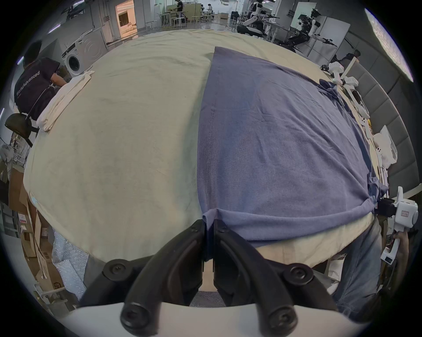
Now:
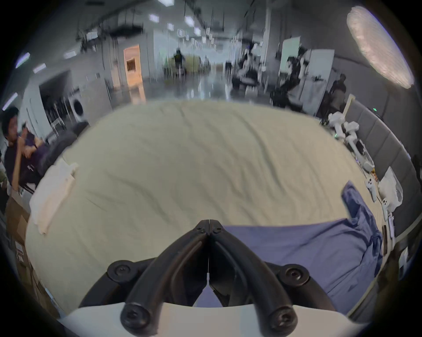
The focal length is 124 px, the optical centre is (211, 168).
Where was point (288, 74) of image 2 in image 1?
[298, 29]
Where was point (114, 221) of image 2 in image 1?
[135, 71]
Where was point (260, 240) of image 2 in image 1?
[256, 75]
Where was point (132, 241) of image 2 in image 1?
[151, 73]
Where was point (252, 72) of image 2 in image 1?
[260, 22]
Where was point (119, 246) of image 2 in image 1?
[137, 78]
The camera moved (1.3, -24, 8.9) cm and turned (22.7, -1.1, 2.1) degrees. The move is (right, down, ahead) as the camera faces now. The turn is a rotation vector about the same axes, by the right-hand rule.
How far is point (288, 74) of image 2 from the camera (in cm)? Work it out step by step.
Same point in image 1: (298, 29)
Lens distortion: too large to triangulate
Depth: about 172.9 cm
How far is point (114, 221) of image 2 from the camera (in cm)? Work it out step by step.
Same point in image 1: (135, 71)
Lens distortion: too large to triangulate
Depth: about 18.8 cm
